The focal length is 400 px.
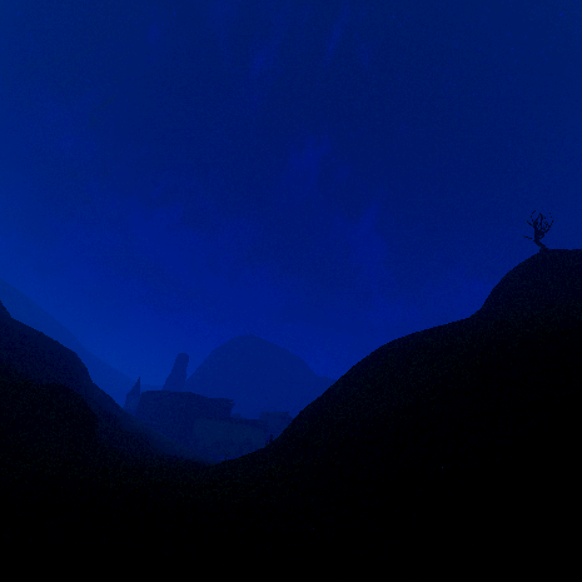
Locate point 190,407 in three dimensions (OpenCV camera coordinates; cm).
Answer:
(-1974, 2315, 7941)

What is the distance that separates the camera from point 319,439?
19019 millimetres

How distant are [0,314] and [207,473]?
3977 cm

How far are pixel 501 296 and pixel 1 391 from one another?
105 feet

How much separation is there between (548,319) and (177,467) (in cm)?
2269

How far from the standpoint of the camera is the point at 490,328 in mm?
19952

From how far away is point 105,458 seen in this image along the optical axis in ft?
64.7

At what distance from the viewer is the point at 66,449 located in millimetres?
17799

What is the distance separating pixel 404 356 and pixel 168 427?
67479 mm

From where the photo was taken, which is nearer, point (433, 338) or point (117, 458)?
point (117, 458)

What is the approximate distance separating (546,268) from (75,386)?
44004mm

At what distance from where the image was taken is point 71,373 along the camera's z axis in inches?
1674

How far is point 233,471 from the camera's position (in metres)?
18.7

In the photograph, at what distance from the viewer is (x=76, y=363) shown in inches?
1895

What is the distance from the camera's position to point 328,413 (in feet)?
72.0

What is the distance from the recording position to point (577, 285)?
25.9 m

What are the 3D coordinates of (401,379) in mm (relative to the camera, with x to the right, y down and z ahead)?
(5719, 4581, 19993)

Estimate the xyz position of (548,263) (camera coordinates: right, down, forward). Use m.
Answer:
(20.02, -2.18, 29.92)

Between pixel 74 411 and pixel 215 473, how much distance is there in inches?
362
